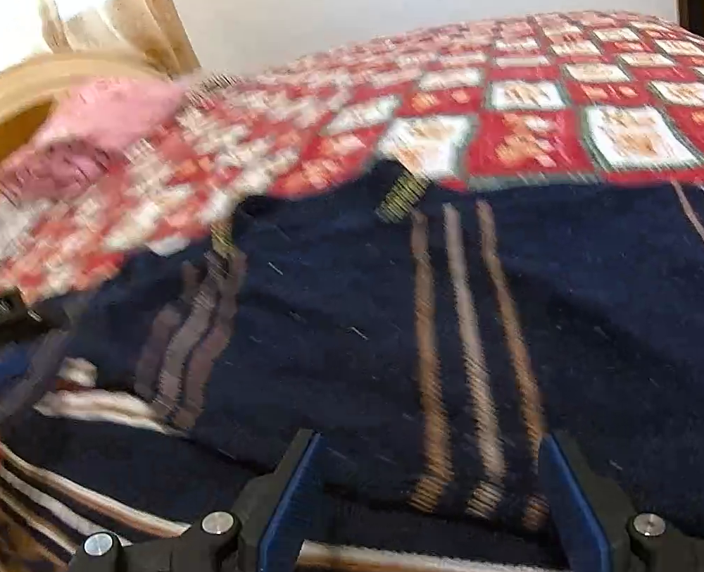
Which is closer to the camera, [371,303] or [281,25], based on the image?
[371,303]

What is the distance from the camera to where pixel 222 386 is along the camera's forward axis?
187 millimetres

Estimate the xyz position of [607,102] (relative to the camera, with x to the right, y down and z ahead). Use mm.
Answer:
(249, -196, 357)

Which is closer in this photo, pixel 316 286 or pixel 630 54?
pixel 316 286

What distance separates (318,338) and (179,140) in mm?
836

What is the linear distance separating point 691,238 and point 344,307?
17.1cm

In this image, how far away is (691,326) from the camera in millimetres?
119

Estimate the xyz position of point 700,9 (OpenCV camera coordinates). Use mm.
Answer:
(1655, -1511, 1321)

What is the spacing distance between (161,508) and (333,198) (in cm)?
21.8

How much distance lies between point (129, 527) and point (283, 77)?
1.176m

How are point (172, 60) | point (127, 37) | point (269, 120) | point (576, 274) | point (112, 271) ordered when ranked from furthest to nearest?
point (172, 60) > point (127, 37) > point (269, 120) > point (112, 271) > point (576, 274)

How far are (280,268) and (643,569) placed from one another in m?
0.229

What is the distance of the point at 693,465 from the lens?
87 millimetres

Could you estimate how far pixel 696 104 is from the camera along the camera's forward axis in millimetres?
310

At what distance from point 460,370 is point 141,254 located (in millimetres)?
292

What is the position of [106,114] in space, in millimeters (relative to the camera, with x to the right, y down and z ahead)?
(-745, -512, 1064)

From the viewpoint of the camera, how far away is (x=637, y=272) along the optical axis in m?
0.152

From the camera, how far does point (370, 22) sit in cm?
183.7

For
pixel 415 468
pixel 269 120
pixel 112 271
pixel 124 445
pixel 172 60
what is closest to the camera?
pixel 415 468

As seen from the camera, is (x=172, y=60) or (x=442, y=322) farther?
(x=172, y=60)

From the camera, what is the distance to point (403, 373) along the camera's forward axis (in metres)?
0.165

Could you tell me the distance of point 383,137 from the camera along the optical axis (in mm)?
418

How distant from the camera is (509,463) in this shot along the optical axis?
0.399ft
